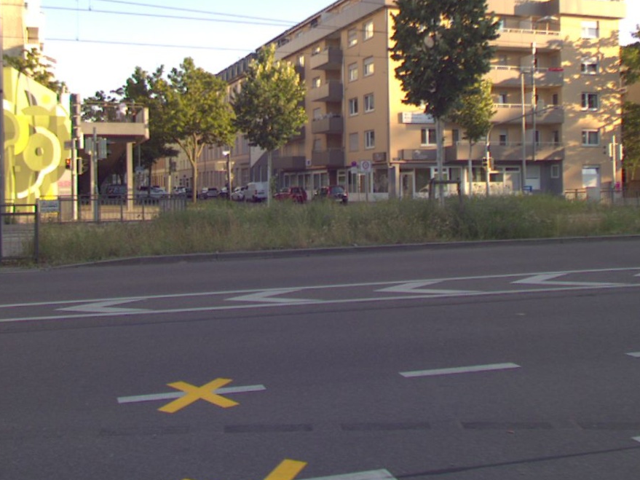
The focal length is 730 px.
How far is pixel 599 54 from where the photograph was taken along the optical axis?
190 feet

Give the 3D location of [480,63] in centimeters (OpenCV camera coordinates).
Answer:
(339, -364, 1547)

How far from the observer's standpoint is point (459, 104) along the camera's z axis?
1612 centimetres

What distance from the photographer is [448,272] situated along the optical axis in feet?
34.8

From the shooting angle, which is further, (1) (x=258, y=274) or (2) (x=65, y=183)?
(2) (x=65, y=183)

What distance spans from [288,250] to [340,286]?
125 inches

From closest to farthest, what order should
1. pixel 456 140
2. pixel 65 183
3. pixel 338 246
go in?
pixel 338 246
pixel 65 183
pixel 456 140

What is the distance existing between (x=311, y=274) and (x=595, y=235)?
725 cm

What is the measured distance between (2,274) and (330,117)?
166 feet

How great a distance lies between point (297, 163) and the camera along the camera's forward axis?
67.9 m

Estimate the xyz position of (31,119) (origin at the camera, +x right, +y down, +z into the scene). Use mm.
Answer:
(-16702, -6769, 40480)

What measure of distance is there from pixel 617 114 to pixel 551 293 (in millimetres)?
54974

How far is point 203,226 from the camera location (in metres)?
13.5

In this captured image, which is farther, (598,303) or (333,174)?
(333,174)

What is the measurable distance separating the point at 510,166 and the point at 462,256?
4635cm

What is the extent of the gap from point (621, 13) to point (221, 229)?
53.8 metres

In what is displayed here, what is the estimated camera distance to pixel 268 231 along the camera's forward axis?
14.8 meters

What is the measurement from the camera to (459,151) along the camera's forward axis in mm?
53290

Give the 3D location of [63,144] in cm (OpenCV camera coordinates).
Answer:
(-1359, -488, 3724)

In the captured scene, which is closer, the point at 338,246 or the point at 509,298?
the point at 509,298

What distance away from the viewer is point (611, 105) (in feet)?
192

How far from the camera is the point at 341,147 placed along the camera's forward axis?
64085 mm

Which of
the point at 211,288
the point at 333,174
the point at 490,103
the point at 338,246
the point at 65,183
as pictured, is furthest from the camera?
the point at 333,174
